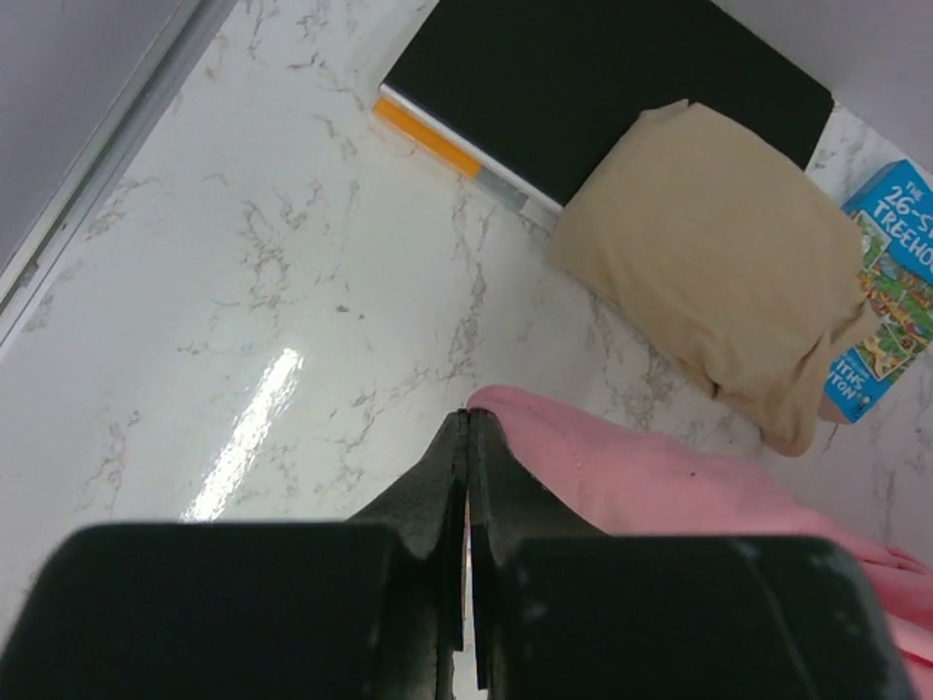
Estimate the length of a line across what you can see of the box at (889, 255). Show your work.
True size ~ 20.5 cm
Endpoints: (875, 401), (898, 163)
Apparent size = sqrt((898 - 875)**2 + (401 - 163)**2) = 239 px
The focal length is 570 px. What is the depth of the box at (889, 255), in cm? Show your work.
Distance from the camera = focal length * true size / apparent size = 570 * 20.5 / 239 = 48.9 cm
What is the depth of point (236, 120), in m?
0.40
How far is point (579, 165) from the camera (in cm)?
41.1
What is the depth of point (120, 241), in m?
0.39
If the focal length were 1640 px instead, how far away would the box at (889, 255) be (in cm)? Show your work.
Distance from the camera = focal length * true size / apparent size = 1640 * 20.5 / 239 = 140.7 cm
